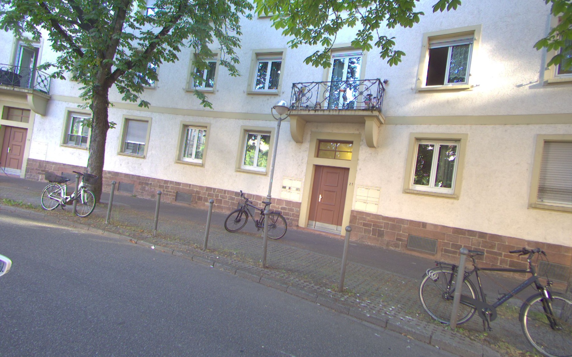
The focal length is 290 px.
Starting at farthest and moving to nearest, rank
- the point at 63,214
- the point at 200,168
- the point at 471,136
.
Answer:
the point at 200,168 → the point at 471,136 → the point at 63,214

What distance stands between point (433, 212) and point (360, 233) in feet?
7.26

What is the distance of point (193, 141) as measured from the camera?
13.3 meters

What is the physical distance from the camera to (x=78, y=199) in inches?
301

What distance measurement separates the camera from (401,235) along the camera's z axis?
884 centimetres

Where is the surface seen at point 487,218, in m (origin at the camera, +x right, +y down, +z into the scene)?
(5.30, 0.82, 7.79)

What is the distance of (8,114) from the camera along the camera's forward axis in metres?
14.3

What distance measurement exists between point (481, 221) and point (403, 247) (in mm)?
2129

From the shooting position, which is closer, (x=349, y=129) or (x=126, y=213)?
(x=126, y=213)

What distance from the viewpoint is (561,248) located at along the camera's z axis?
6.85 meters

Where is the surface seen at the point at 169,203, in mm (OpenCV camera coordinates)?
(-5036, 694, 12615)

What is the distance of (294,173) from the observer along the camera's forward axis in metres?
10.8

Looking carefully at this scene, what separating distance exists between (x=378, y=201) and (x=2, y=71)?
17.9 metres

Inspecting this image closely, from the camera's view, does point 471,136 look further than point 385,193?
No

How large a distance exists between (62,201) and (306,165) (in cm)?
730

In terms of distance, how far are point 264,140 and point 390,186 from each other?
6.71m

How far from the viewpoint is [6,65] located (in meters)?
13.8

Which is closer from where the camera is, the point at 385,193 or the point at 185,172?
the point at 385,193

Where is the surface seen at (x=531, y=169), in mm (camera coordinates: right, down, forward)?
(6127, -406, 7361)

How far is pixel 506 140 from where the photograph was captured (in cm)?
772

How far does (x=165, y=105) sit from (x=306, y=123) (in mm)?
6629

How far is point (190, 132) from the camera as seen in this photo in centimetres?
1326

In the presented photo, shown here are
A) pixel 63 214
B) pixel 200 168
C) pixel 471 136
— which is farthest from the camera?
pixel 200 168
